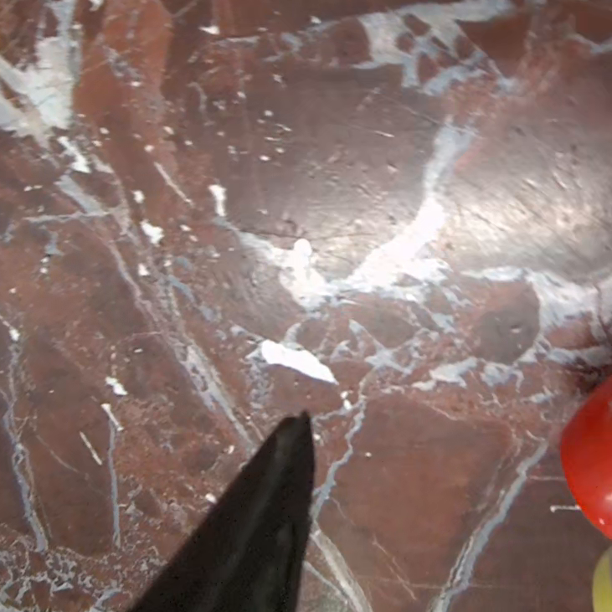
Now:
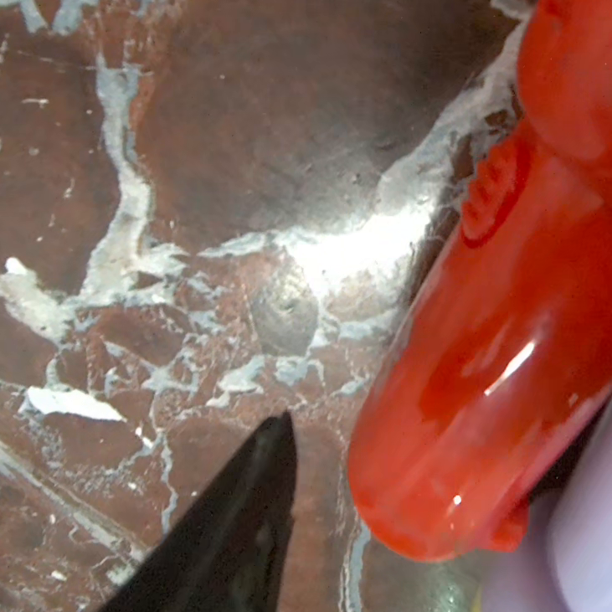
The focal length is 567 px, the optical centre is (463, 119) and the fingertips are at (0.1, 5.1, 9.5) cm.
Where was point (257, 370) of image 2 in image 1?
[467, 368]
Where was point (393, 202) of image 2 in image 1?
out of view
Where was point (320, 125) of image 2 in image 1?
[597, 205]
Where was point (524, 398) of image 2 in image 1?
out of view
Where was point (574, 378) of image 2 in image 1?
out of view
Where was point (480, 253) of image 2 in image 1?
out of view
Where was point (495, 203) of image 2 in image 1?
out of view
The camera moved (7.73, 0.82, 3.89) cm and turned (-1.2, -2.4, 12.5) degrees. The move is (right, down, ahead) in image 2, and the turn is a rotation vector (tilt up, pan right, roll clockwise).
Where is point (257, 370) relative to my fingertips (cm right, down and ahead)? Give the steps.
Match in image 1: (467, 368)
Lens distortion: small
Corrected for the turn = (467, 368) rotated by (1.2, 2.4, -12.5) degrees = (543, 346)
Disparity in x = 543 - 257 = 286 px
Pixels from centre = 543 - 463 = 80 px
Depth = (focal length * move right - pixels from centre * move ahead) / disparity = (567 * 7.73 - 80 * 3.89) / 286 = (4382.91 - 311.2) / 286 = 4071.71 / 286 = 14.2 cm
Right of the camera ≈ -5.2 cm
Down from the camera ≈ 5.9 cm
Offset = (right, down, depth) - fingertips = (-5.2, 5.9, 14.2) - (0.1, 5.1, 9.5) = (-5.3, 0.8, 4.7) cm
Is that point where the fingertips would close? no
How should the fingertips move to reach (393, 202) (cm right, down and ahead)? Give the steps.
Match in image 1: out of view, so can't triangulate
Estimated depth ≈ 12.2 cm
Right of the camera = (x - centre x) * depth / focal length = (393 - 463) * 12.2 / 567 = -1.5 cm
Down from the camera = (y - centre y) * depth / focal length = (202 - 119) * 12.2 / 567 = 1.8 cm
Offset = (right, down, depth) - fingertips = (-1.5, 1.8, 12.2) - (0.1, 5.1, 9.5) = (-1.6, -3.3, 2.7) cm
Is that point where the fingertips would close? no
